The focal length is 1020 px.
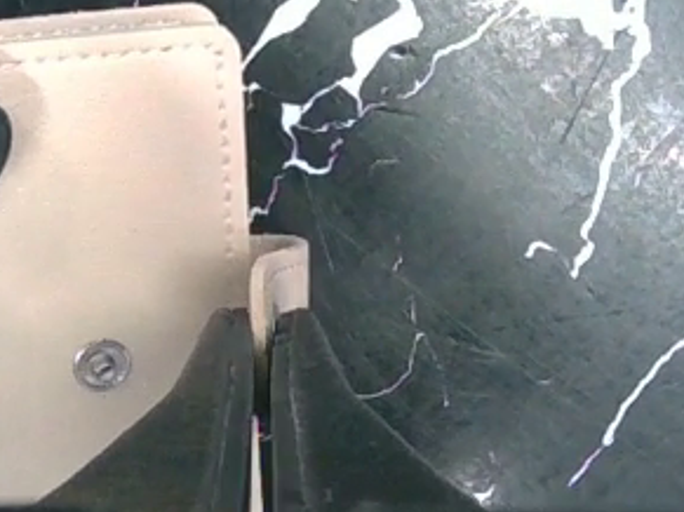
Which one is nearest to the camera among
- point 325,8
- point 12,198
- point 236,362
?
point 236,362

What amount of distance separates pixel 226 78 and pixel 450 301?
2.38 inches

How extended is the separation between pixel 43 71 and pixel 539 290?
94 mm

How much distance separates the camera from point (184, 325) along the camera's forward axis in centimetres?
16.2

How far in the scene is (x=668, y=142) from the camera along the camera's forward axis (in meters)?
0.179

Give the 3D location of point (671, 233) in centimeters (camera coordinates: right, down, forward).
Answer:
(5.7, -0.4, 18.2)

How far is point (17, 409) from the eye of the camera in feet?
0.520

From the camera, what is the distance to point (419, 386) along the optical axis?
0.188 meters

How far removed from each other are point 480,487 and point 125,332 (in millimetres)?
74

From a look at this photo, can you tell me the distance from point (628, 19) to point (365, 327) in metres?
0.070

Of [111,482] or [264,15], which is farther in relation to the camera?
[264,15]

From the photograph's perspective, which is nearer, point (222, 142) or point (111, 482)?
point (111, 482)

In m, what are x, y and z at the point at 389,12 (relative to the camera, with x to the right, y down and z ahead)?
(0.008, -0.042, 0.175)

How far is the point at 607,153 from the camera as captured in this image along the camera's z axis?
180 mm

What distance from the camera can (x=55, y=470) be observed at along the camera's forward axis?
0.164m

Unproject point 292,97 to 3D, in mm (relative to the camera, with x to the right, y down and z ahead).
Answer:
(-9, -28, 177)

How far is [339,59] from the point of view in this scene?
176mm

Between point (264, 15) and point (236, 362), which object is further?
point (264, 15)

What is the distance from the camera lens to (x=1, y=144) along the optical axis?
0.424 feet

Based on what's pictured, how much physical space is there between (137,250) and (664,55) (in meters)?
0.095

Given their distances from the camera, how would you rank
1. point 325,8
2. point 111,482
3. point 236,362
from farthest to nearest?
1. point 325,8
2. point 236,362
3. point 111,482

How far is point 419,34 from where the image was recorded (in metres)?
0.176
